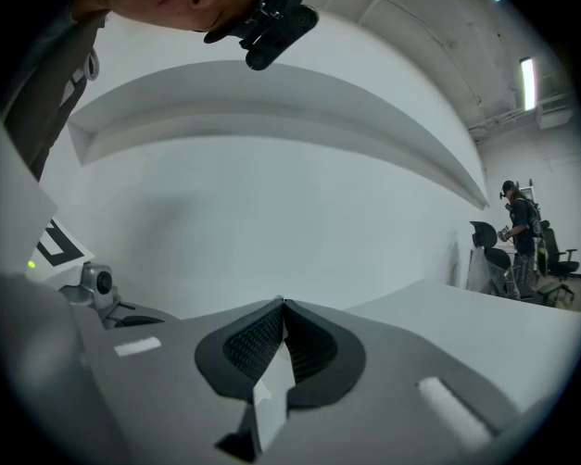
**Question:** How far away does the surface at (249, 244) sit from the point where this was shot?
**Answer:** About 37.6 centimeters

**Question:** camera-to-surface at (372, 234) minus camera-to-surface at (233, 128)?
**Answer:** About 11.6 centimeters

**Question:** Distance of the surface at (237, 175) from the lens?
**Answer:** About 36.9 centimeters

**Question:** distance the surface at (256, 119) and the surface at (213, 296)
**Answer:** About 56.8 centimeters

**Question:** what is distance between the surface at (233, 128) and the surface at (184, 153)
**Answer:** About 17.0 centimeters

**Question:** Estimate the real-world distance between the surface at (372, 234) and the surface at (249, 244).
**Answer:** About 43.1 centimeters

**Question:** Can you tell me which is farther away, the surface at (256, 119) or the surface at (184, 153)?
**Answer:** The surface at (256, 119)

